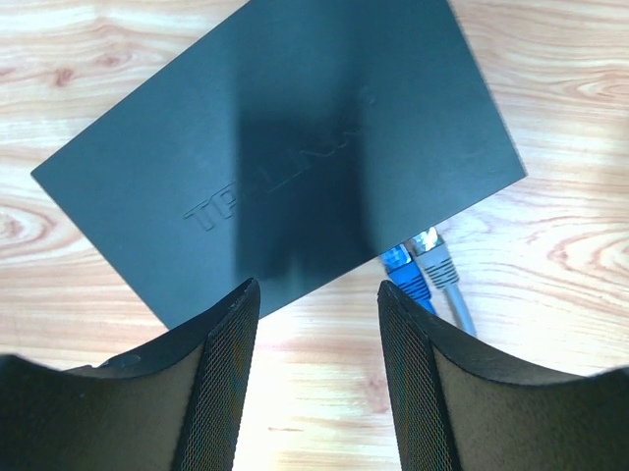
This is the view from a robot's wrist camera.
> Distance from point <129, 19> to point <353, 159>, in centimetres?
10.3
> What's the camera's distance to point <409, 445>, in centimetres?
10.0
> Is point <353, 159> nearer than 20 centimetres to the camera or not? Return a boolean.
True
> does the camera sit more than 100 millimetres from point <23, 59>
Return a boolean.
True
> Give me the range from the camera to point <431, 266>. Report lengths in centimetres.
16.2
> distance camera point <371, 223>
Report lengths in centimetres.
14.5
